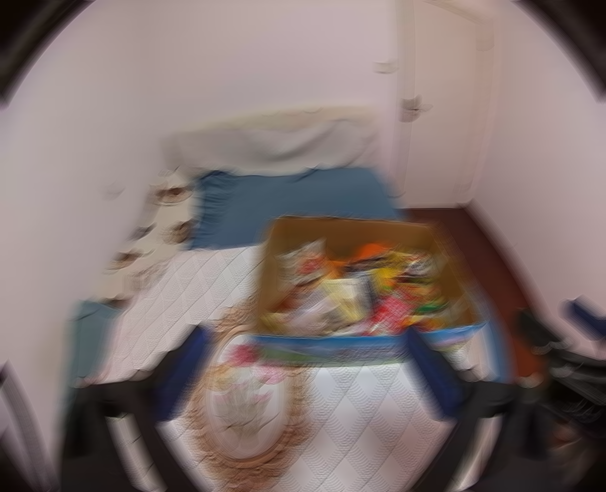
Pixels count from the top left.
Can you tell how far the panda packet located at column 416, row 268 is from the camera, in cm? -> It's about 41.8 centimeters away.
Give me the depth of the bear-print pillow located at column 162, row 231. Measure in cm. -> The bear-print pillow located at column 162, row 231 sits about 109.4 centimeters away.
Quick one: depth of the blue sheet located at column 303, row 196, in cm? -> Maybe 131.5 centimeters.
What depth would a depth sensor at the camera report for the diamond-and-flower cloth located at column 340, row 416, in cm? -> Maybe 28.2 centimeters.
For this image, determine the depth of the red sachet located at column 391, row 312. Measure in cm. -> Looks like 35.1 centimeters.
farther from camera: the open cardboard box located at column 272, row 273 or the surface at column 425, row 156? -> The surface at column 425, row 156 is farther.
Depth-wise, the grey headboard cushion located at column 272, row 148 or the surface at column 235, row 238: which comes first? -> It looks like the surface at column 235, row 238 is nearer.
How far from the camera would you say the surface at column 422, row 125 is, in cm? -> Looks like 141.8 centimeters.
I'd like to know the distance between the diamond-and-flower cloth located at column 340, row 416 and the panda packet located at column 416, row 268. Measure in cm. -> 30.2 centimeters
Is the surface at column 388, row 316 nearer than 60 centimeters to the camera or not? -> Yes.
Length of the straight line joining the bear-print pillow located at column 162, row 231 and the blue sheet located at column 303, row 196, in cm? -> Roughly 82.3 centimeters.
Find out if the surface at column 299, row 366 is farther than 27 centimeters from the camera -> Yes.
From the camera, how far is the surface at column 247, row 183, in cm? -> That's 146.4 centimeters.
